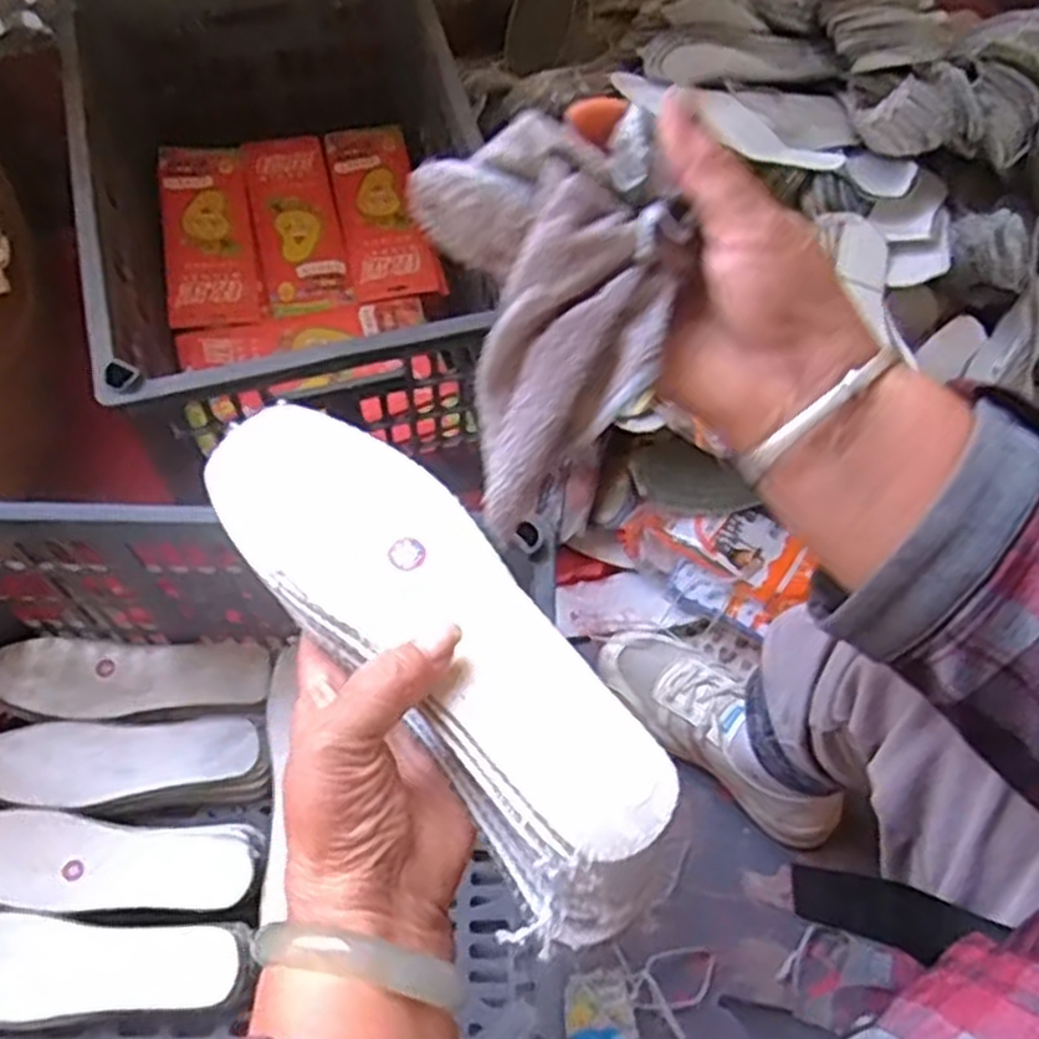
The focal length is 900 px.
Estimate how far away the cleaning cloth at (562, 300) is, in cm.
33.1
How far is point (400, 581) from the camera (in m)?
0.341
